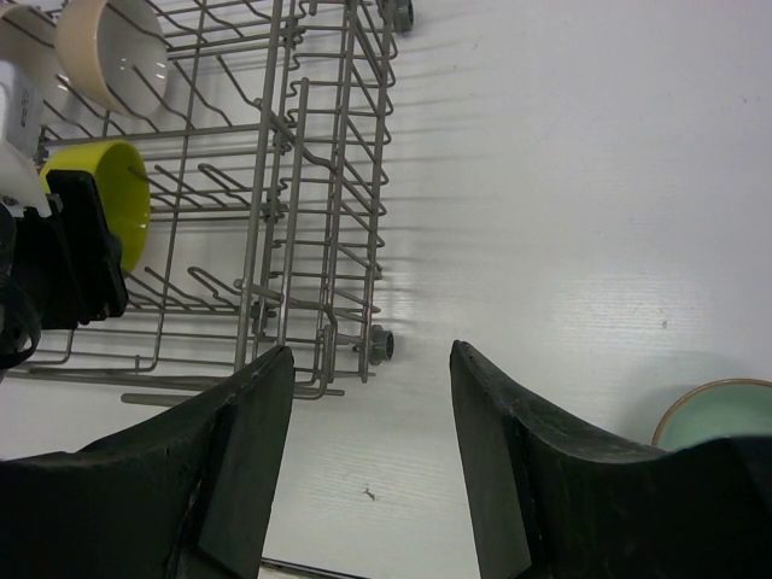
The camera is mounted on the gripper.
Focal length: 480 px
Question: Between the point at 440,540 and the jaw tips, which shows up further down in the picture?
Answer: The point at 440,540

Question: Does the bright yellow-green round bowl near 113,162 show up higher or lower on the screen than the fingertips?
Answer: Higher

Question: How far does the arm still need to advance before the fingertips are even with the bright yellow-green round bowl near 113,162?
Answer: 22.9 cm

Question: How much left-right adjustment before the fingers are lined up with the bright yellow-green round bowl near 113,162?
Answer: Left by 20.4 cm

